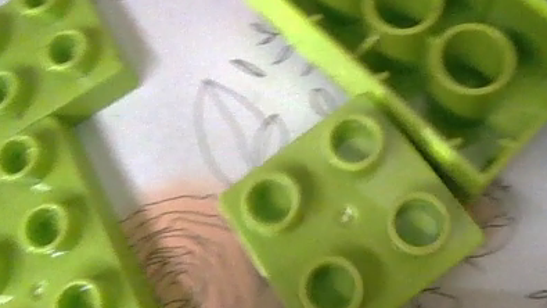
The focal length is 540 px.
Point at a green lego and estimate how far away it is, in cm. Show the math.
Pixel: (345, 219)
Opposite edges: (289, 144), (406, 301)
Apparent size = √((406 − 289)² + (301 − 144)²) = 196 px
Physical size ≈ 3.1 cm
Distance from the camera = focal length × physical size ÷ apparent size = 540 × 3.1 ÷ 196 = 8.5 cm
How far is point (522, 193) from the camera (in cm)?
10.2
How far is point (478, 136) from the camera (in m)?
0.093
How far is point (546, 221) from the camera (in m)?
0.100
